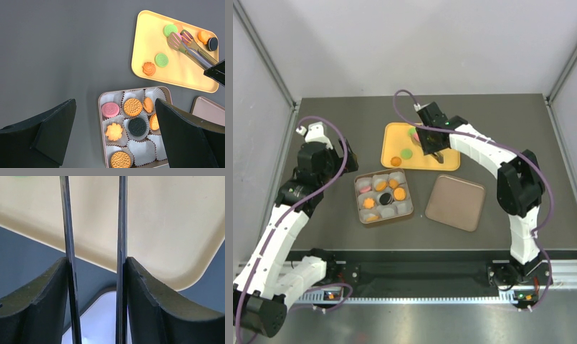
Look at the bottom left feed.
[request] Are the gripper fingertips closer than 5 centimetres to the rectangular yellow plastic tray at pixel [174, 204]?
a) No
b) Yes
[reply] a
